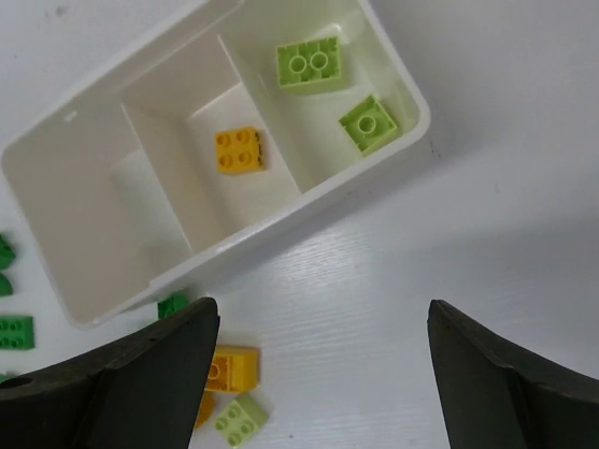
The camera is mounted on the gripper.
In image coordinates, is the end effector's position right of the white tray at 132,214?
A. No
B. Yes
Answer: B
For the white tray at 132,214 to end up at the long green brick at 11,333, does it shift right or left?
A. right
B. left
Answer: B
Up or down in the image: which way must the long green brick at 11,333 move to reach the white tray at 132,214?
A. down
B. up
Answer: B
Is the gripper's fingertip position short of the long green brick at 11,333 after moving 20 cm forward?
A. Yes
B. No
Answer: B
